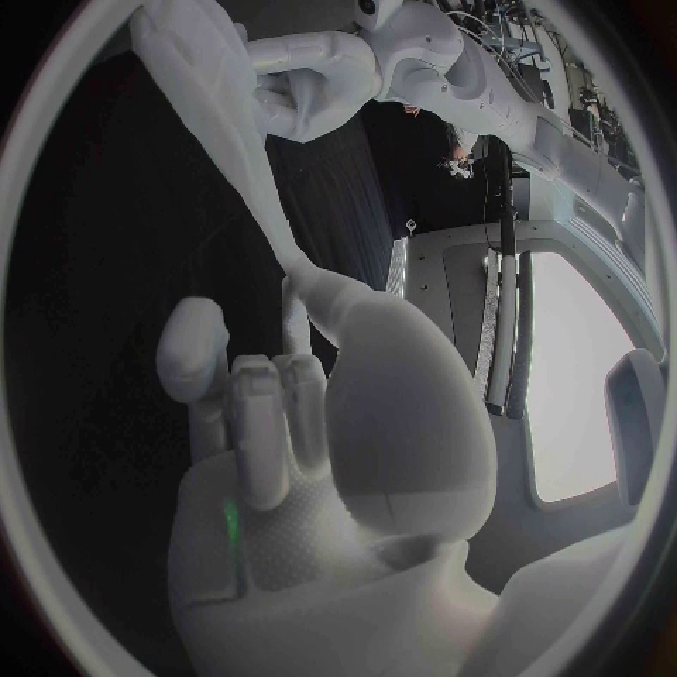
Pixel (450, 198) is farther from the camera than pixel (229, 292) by 54 inches.
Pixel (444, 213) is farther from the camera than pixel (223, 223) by 62 inches.
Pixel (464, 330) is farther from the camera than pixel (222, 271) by 35 inches.
